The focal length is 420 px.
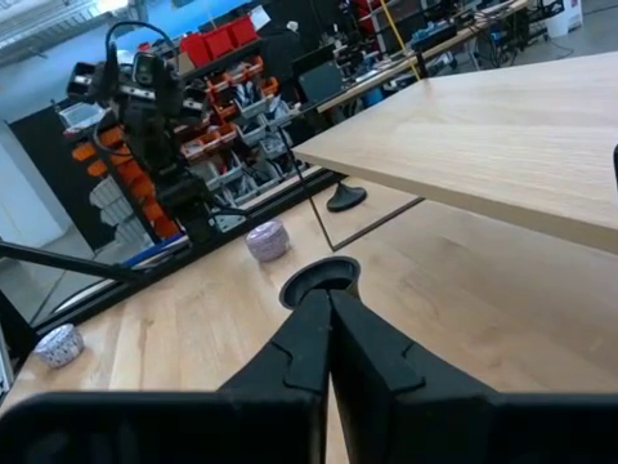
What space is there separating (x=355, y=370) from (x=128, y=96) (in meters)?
0.577

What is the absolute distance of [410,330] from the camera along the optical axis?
37.1 centimetres

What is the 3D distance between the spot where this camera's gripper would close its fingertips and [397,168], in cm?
20.9

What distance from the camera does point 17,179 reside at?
161.38 inches

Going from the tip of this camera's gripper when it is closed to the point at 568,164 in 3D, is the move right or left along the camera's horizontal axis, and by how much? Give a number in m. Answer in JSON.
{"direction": "right", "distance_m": 0.121}

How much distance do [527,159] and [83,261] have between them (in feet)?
2.312

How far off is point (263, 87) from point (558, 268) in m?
2.218

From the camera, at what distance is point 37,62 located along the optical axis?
13.123 feet

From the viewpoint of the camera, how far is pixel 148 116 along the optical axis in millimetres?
564

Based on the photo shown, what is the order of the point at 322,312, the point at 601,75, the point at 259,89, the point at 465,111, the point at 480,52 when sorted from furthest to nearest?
the point at 480,52 > the point at 259,89 > the point at 465,111 > the point at 601,75 > the point at 322,312

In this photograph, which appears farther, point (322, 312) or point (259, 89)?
point (259, 89)

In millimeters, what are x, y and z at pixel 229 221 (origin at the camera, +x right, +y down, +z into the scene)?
(-154, -21, 793)

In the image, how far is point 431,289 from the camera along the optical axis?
411mm

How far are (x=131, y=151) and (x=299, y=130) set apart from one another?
6.135 feet

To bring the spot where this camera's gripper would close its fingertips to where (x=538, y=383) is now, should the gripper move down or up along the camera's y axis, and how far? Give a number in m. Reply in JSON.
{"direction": "down", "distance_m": 0.081}

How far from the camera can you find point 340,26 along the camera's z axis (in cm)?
473.6

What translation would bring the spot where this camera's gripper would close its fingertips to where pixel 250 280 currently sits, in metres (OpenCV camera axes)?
(-0.088, 0.050, 0.478)

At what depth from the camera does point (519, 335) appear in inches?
12.60

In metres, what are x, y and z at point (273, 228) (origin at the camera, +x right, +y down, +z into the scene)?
(-0.054, -0.005, 0.622)

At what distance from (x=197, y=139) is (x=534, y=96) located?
2.269 metres

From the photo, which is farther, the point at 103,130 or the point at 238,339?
the point at 103,130

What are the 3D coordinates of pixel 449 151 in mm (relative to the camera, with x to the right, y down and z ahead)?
(94, -54, 284)

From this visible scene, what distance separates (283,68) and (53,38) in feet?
10.108

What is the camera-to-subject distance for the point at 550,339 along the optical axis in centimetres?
30.6

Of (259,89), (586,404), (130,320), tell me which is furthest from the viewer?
(259,89)

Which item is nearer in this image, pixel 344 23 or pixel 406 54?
pixel 406 54

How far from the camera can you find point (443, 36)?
2636 millimetres
